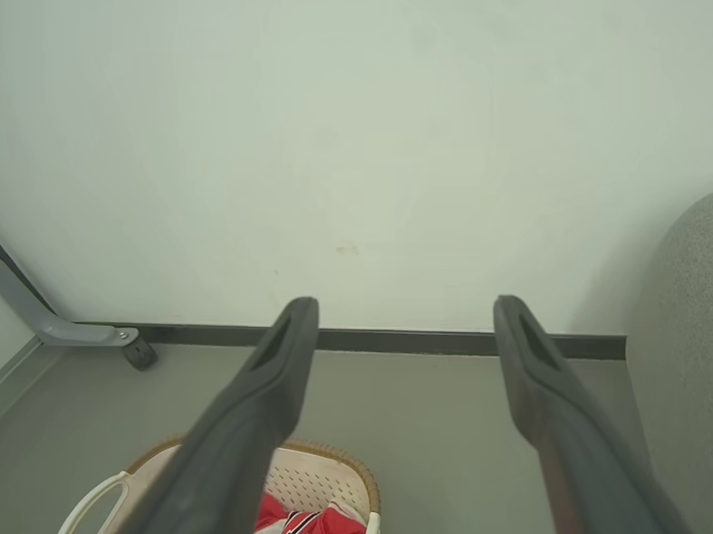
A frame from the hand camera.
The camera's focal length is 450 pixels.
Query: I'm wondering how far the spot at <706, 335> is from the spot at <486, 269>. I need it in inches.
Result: about 12.2 inches
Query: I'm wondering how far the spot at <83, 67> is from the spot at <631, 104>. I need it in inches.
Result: about 25.0 inches
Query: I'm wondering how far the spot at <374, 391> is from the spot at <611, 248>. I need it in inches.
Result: about 15.8 inches
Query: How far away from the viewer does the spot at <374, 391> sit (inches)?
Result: about 26.8 inches
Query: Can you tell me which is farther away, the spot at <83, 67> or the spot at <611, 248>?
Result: the spot at <83, 67>
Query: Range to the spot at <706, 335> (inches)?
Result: about 11.5 inches
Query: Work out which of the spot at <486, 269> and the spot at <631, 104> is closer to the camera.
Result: the spot at <631, 104>
